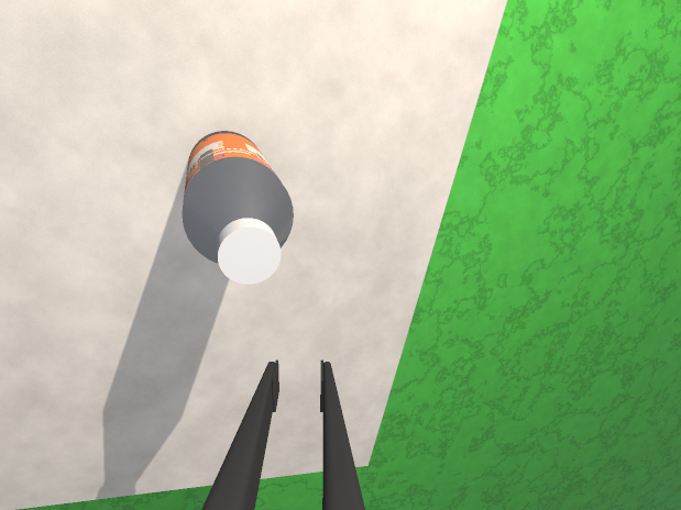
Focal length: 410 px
Relative to the camera, the bottle at x=238, y=201 sits at a depth of 8 inches.
Looking at point x=574, y=206 and point x=136, y=432, the one further back is point x=574, y=206.
Measured point to point, the bottle at x=238, y=201 and point x=136, y=432 are 14 inches apart.
